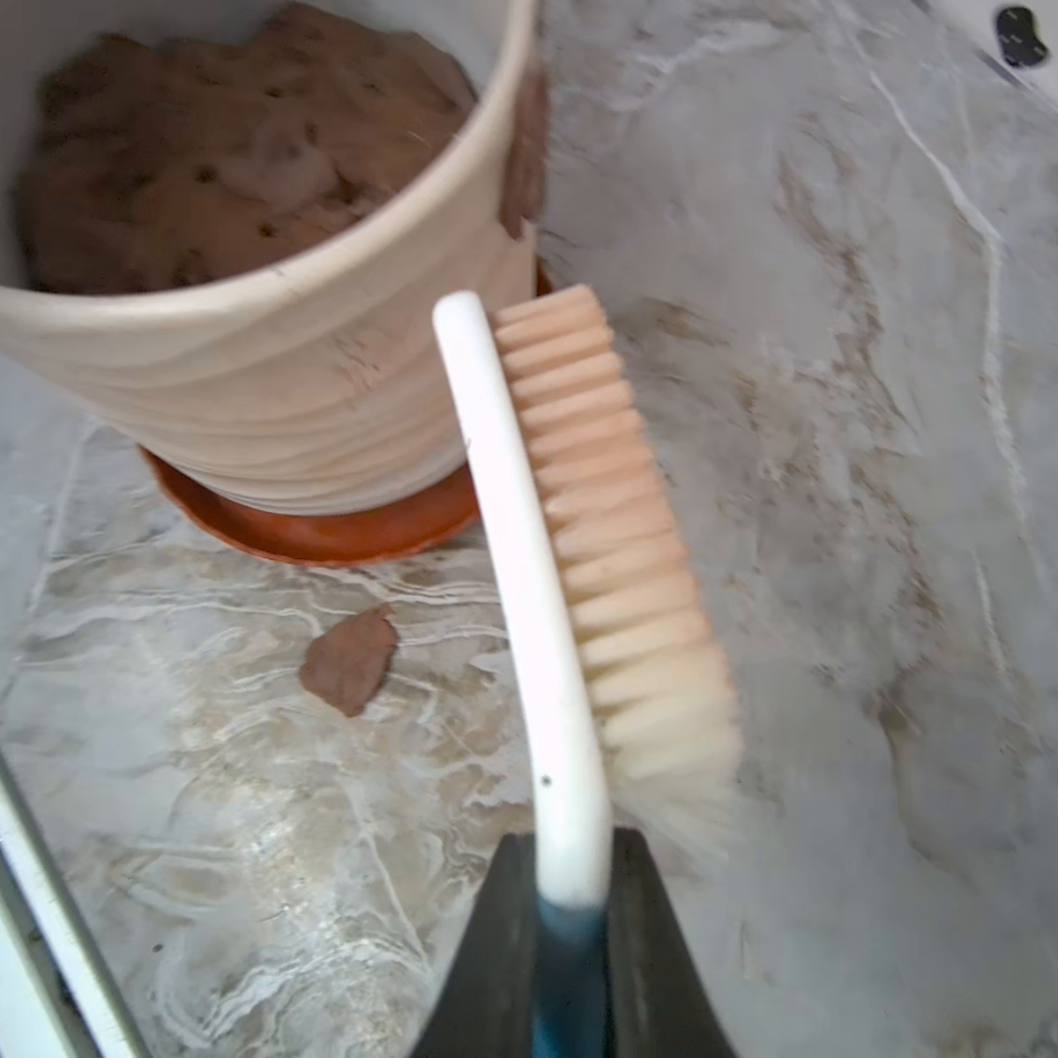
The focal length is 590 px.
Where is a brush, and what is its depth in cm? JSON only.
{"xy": [542, 361], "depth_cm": 10.9}
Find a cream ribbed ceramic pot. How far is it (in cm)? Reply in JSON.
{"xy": [271, 376], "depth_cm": 15.9}
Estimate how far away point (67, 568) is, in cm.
28.6
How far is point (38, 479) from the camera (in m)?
0.298
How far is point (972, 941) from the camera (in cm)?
26.2
